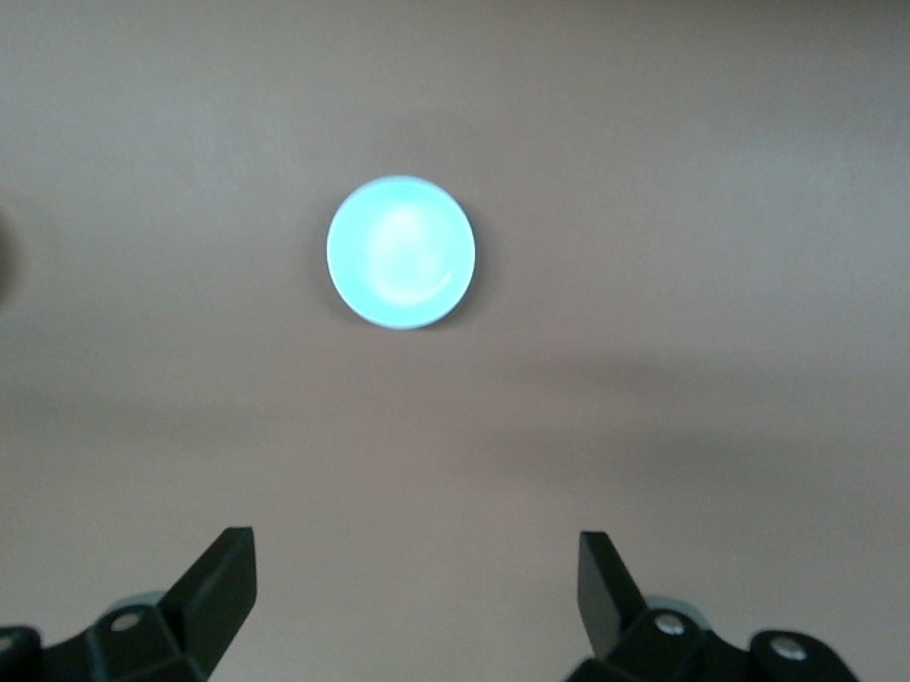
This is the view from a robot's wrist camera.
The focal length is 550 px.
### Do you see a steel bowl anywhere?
nope

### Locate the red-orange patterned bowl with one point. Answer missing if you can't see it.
missing

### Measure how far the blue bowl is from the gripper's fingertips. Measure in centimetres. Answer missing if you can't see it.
34.5

